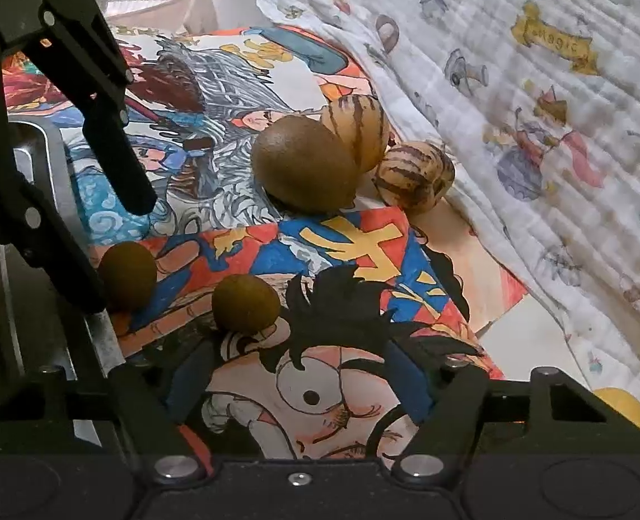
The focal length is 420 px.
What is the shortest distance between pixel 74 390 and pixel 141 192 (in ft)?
0.423

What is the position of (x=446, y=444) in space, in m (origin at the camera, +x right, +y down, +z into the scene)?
(0.021, 0.031, 0.063)

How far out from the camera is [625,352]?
0.724 ft

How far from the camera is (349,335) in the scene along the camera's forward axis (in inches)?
7.98

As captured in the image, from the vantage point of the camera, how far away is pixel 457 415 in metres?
0.074

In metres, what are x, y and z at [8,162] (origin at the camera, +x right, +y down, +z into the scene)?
(-0.093, -0.029, 0.097)

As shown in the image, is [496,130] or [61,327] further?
[496,130]

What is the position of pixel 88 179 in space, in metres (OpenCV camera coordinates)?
(-0.131, -0.045, 0.209)

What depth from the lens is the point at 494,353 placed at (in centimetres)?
22.7

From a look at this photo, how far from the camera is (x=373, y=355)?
198 mm

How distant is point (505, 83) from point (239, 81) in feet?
0.696

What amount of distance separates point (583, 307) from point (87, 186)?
320mm

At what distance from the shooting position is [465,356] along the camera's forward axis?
0.212 meters

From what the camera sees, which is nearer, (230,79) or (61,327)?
(61,327)

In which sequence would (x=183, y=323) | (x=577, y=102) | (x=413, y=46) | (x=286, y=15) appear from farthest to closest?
1. (x=286, y=15)
2. (x=413, y=46)
3. (x=577, y=102)
4. (x=183, y=323)

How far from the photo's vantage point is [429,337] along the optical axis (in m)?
0.215

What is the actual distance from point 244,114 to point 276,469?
0.948 ft

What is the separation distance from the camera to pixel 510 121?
0.262 m

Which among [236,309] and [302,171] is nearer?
[236,309]

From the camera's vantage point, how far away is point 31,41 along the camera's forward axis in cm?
11.3

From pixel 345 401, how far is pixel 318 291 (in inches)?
2.39

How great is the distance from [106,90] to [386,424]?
19.3 centimetres

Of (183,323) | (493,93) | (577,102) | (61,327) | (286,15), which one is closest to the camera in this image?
(61,327)
